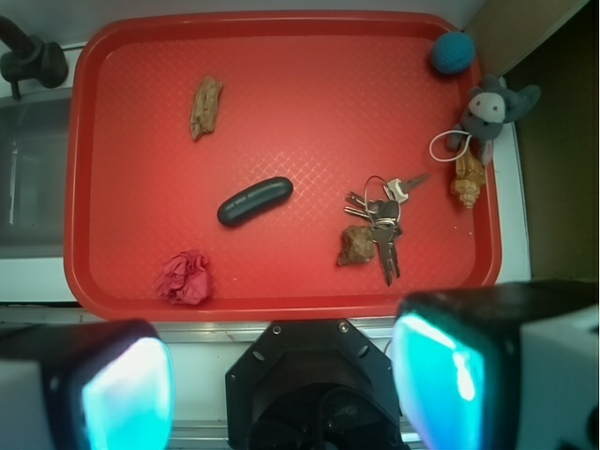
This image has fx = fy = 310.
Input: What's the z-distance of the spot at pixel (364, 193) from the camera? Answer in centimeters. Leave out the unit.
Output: 30
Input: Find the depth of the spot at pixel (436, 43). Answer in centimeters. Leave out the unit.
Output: 30
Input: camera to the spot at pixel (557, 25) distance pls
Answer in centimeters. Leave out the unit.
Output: 20
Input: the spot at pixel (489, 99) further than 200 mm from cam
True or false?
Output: true
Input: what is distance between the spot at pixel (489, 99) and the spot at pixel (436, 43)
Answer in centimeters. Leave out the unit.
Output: 9
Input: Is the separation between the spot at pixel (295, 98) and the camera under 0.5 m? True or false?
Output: true
